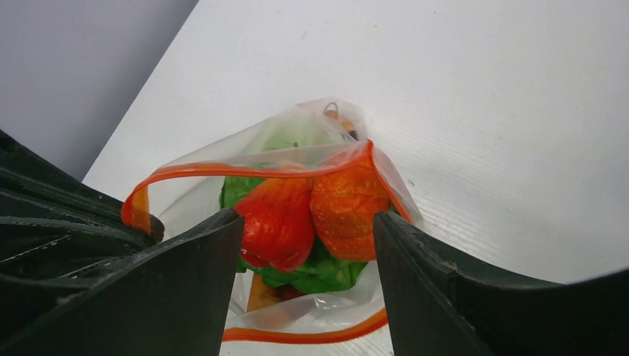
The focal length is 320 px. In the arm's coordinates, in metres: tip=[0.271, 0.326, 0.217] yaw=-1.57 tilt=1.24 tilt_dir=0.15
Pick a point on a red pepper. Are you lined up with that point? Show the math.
Red pepper: at (278, 239)
Spot straight below the gripper: (337, 231)
Error right in the picture ≈ -0.030 m
Error up in the picture ≈ -0.005 m
Picture right, in the arm's axes = (cos(yaw), sin(yaw)) = (cos(-1.57), sin(-1.57)) = (0.001, -1.000)
Picture up, in the arm's axes = (-sin(yaw), cos(yaw)) = (1.000, 0.001)
Move = error right · picture right + error up · picture up = -0.030 · (0.001, -1.000) + (-0.005) · (1.000, 0.001) = (-0.005, 0.030) m
Target = tip + move = (0.271, 0.326) + (-0.005, 0.030) = (0.266, 0.356) m
Length of the move = √((-0.005)² + 0.030²) = 0.030 m
Lined up (within 0.02 m)? 0.030 ≥ 0.02, so no
